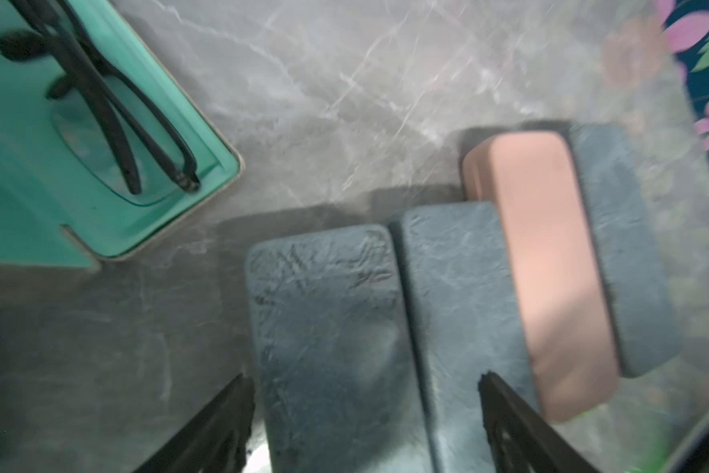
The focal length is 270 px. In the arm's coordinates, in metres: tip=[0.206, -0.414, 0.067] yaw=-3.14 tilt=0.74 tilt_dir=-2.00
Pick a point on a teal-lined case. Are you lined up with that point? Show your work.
Teal-lined case: pixel (83, 208)
Where the gripper would land if lowered straight down: (356, 369)
Gap right in the picture: about -0.111 m
Gap up in the picture: about 0.062 m
Picture right, in the arm's axes = (cos(yaw), sin(yaw)) = (cos(-3.14), sin(-3.14)) = (-1.000, -0.002)
Picture up, in the arm's axes = (-sin(yaw), cos(yaw)) = (0.002, -1.000)
Move = gap right * picture right + gap up * picture up = -0.111 * (-1.000, -0.002) + 0.062 * (0.002, -1.000) = (0.111, -0.062) m
Goal = tip + move = (0.206, -0.414) + (0.111, -0.062) = (0.317, -0.476) m
Distance to move = sqrt(0.111^2 + (-0.062)^2) = 0.127 m
Lined up (within 0.02 m)? 0.127 >= 0.02, so no
